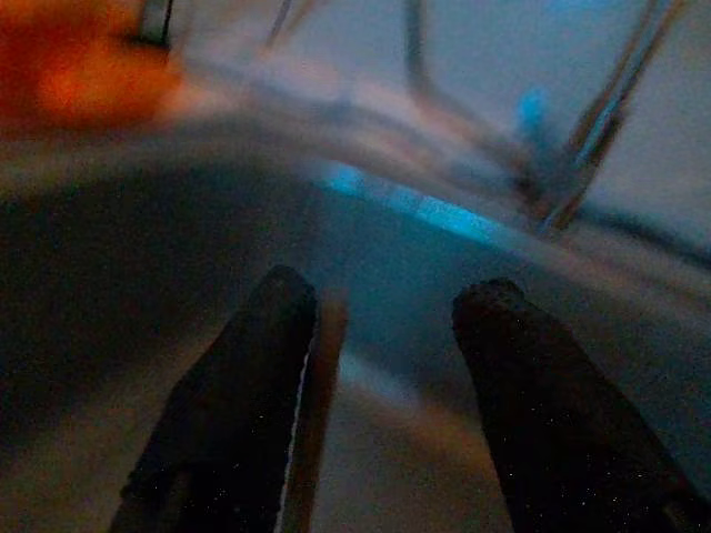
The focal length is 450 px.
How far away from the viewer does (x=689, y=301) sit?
0.269 meters

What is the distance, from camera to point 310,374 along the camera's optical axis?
96mm

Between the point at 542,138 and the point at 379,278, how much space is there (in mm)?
156

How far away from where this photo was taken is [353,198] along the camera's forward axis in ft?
1.019

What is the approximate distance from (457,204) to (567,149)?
0.088 metres

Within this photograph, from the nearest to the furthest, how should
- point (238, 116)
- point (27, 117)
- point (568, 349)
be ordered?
point (568, 349), point (27, 117), point (238, 116)

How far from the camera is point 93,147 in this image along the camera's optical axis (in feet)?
0.822

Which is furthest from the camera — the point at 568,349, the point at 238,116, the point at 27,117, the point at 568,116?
the point at 238,116

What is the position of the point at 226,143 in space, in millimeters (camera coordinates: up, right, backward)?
(83, -87, -309)

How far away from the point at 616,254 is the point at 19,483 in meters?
0.380

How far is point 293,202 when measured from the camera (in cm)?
31.6

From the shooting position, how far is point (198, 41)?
41.7 cm

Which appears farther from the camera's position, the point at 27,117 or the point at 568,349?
the point at 27,117

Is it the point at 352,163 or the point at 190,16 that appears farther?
the point at 190,16

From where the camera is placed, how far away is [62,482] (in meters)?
0.253

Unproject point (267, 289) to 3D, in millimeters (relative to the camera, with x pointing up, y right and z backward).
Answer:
(-5, -17, -88)

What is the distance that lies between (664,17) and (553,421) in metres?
0.293

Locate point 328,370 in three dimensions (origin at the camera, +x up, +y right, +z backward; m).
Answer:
(-0.023, -0.005, -0.098)

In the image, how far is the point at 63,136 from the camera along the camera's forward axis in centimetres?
24.8

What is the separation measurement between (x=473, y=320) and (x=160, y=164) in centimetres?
22.9

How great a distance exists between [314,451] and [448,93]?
0.311 meters

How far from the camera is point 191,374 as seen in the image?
0.066m

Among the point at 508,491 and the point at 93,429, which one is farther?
the point at 93,429
